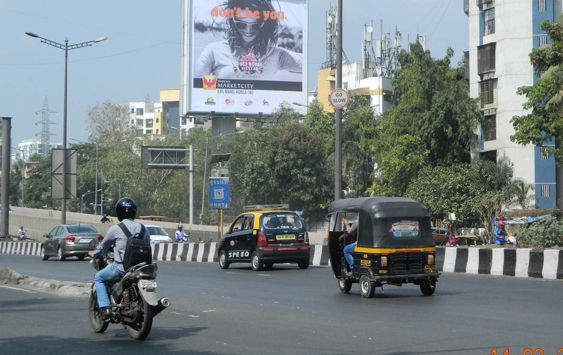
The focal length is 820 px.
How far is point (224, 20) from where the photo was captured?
219ft

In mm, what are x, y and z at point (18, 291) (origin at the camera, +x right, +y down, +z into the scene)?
(-4885, 2118, 15233)

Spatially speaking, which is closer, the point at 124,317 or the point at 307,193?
the point at 124,317

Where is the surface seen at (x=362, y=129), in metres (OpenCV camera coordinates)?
(6.54, -3.92, 66.67)

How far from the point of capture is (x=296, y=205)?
66.8 meters

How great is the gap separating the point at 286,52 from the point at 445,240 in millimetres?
33694

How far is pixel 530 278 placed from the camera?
18794 millimetres

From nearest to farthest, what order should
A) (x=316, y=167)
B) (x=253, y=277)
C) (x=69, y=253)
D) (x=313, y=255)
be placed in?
(x=253, y=277) < (x=313, y=255) < (x=69, y=253) < (x=316, y=167)

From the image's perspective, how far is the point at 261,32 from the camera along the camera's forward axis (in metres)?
67.3

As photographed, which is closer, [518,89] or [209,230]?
[518,89]

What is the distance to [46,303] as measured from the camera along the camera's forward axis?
13.2m

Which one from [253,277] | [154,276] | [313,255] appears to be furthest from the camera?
[313,255]

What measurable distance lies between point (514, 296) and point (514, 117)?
1199 inches

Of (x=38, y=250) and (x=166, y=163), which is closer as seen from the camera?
(x=38, y=250)

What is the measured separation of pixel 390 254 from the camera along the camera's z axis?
46.0 feet

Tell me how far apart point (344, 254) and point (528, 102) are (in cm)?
3033

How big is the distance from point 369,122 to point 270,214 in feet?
152

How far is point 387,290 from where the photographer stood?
16.0 metres

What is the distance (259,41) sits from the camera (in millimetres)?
67069

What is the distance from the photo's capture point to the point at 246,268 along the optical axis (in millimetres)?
25246

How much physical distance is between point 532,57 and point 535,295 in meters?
29.3

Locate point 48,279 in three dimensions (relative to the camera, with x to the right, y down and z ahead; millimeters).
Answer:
(-4650, 2039, 16351)

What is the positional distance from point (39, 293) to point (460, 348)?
893 centimetres
